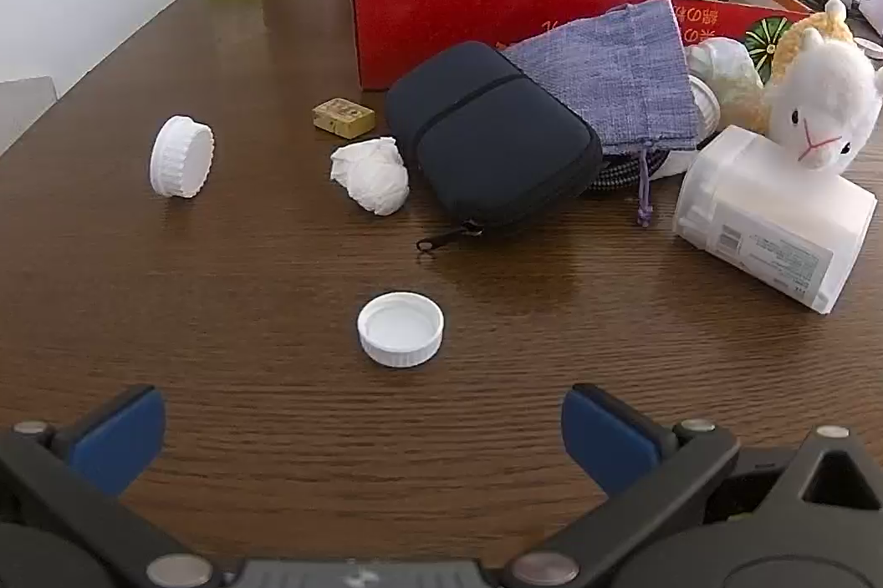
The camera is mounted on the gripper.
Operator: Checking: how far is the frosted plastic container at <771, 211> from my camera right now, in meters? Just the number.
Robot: 0.221
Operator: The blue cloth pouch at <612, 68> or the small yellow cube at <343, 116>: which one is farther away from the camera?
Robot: small yellow cube
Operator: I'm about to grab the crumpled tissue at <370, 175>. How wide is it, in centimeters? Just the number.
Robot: 3.1
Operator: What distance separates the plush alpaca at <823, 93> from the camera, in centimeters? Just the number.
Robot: 21.6
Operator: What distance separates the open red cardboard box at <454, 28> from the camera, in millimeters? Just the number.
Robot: 370
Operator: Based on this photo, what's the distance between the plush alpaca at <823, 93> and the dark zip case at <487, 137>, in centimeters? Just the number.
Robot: 15.9
